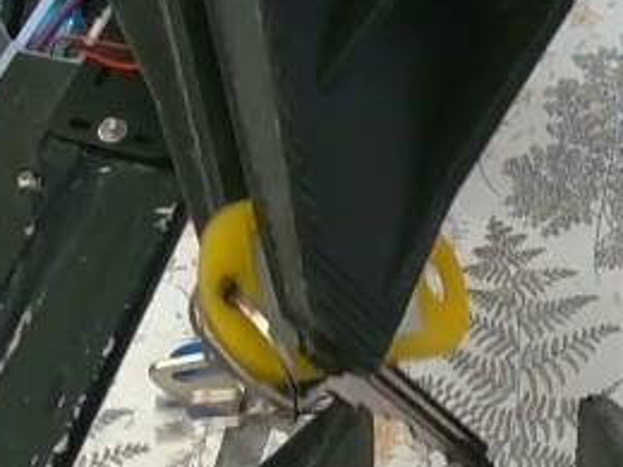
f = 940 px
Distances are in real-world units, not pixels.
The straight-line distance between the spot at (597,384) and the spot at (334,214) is 13.9 inches.
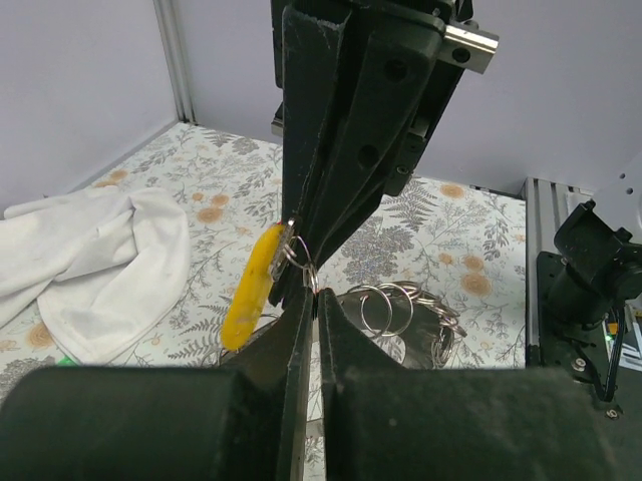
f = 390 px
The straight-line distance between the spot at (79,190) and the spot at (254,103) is 15.1 inches.
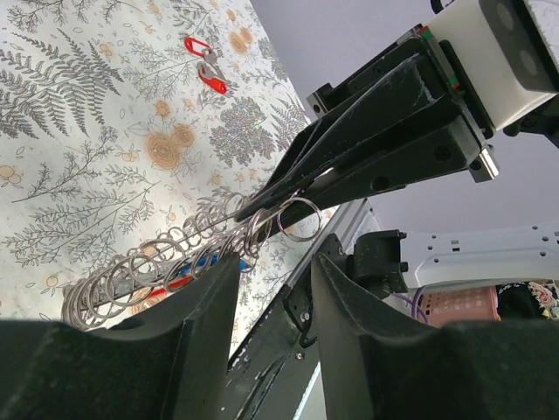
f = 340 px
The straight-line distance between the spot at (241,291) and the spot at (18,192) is 9.8 inches.
